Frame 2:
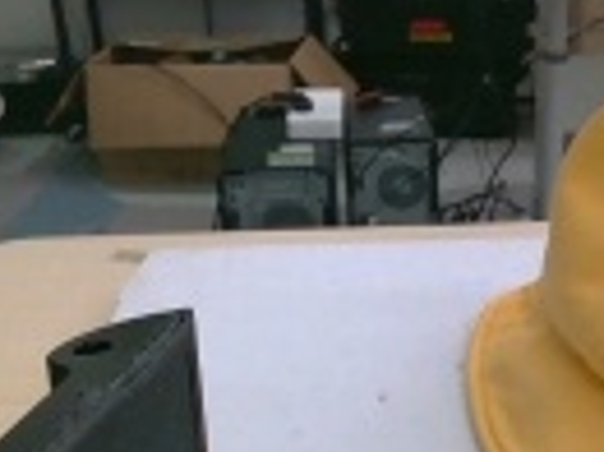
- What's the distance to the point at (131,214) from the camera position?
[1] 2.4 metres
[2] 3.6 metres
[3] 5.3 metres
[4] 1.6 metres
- 1
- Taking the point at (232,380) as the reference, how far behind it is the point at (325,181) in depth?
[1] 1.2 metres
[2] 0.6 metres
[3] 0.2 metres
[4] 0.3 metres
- 1
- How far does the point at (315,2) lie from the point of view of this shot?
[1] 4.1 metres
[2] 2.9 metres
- 2
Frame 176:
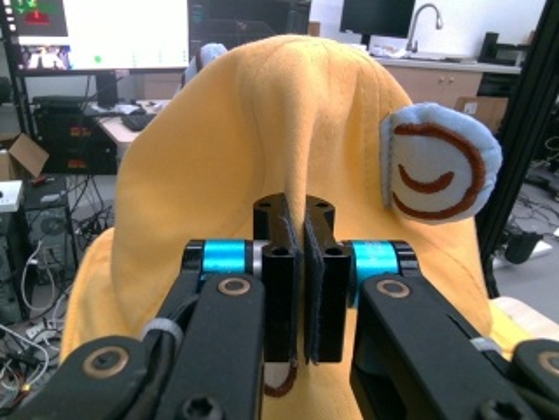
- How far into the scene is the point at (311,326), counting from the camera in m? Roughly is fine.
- 0.1 metres
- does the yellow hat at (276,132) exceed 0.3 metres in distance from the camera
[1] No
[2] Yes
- 1
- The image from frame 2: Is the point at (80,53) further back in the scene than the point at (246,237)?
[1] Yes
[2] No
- 1
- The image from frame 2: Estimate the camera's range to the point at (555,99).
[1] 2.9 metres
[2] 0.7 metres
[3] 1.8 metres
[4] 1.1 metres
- 3
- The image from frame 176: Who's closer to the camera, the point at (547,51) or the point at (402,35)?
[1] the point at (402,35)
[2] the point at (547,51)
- 2
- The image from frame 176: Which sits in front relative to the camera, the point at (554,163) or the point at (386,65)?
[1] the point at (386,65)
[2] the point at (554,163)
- 1
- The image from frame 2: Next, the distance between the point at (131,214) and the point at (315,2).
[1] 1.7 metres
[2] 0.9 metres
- 2
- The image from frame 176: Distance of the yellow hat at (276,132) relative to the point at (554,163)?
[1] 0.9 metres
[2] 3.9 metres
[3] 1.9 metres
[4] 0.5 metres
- 2
